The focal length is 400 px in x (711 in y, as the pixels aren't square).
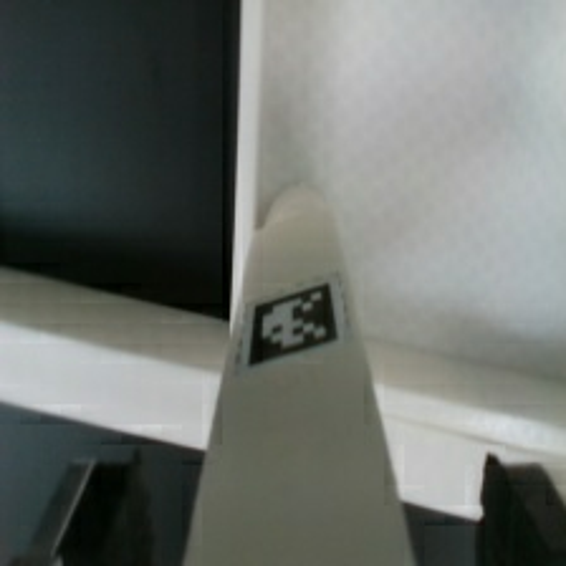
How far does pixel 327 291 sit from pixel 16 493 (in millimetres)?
194

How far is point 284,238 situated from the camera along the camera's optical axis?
0.445 ft

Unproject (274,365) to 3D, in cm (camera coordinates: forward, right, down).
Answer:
(8.7, -0.3, 1.1)

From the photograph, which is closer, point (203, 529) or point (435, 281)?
point (203, 529)

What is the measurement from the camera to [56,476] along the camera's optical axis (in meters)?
0.204

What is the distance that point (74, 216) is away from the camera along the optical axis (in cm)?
17.9

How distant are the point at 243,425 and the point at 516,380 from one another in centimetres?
15.5

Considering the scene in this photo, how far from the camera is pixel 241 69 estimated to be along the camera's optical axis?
0.139 meters

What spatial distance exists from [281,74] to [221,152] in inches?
1.26

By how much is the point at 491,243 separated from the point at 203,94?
0.420ft

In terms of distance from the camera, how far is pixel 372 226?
0.571 feet

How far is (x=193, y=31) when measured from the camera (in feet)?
0.533

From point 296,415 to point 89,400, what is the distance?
0.119m

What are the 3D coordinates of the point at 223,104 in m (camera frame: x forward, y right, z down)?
(0.167, -0.027, -0.041)

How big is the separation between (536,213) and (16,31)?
0.222 metres

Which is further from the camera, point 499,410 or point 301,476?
point 499,410

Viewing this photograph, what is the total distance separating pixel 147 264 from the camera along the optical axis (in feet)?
0.597

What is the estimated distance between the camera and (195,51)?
0.537 ft

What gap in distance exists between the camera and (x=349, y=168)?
0.170 metres

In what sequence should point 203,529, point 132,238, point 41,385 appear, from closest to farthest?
point 203,529 < point 41,385 < point 132,238

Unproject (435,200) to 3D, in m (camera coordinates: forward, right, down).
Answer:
(0.171, 0.064, -0.019)

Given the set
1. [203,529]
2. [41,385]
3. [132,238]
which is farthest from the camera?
[132,238]
